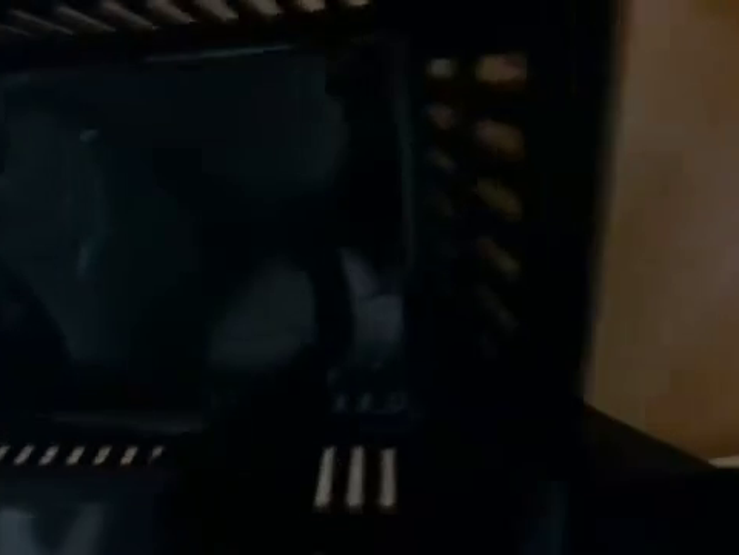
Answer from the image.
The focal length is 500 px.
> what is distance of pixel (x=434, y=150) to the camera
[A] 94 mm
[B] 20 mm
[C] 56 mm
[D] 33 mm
A
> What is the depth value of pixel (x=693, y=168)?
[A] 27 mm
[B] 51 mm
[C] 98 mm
C
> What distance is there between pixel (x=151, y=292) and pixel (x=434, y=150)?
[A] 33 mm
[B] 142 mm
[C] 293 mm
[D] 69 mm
D
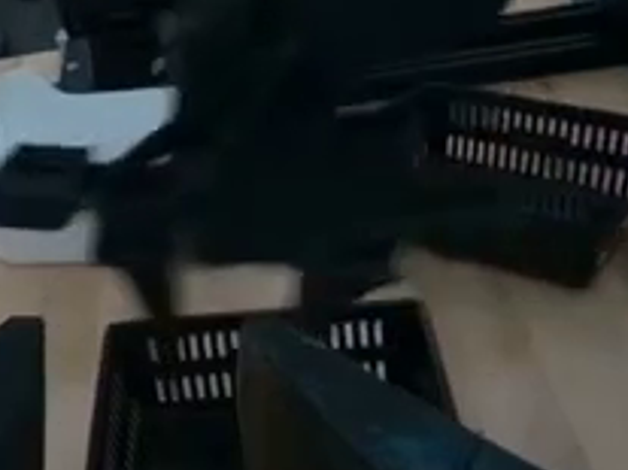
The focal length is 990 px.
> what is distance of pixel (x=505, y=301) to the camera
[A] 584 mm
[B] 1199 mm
A
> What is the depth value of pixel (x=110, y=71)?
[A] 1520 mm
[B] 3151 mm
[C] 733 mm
C
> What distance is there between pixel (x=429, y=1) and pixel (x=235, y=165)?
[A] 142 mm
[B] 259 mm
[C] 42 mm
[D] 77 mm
D
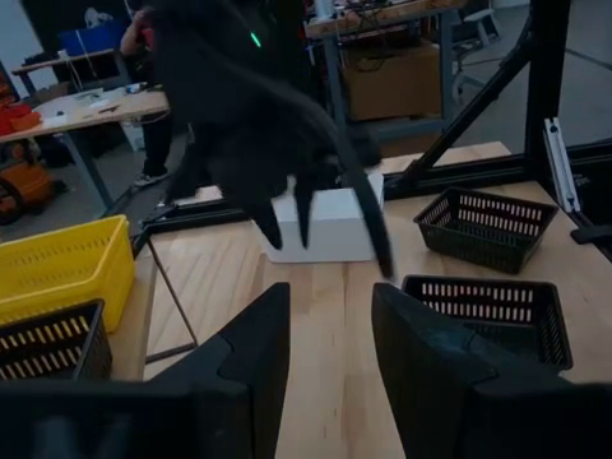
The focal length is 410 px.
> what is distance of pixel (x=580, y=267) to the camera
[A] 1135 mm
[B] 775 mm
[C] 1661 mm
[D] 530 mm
D
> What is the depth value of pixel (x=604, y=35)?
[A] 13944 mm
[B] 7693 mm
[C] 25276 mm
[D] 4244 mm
D
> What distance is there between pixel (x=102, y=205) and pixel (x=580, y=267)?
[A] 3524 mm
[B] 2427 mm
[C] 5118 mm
A
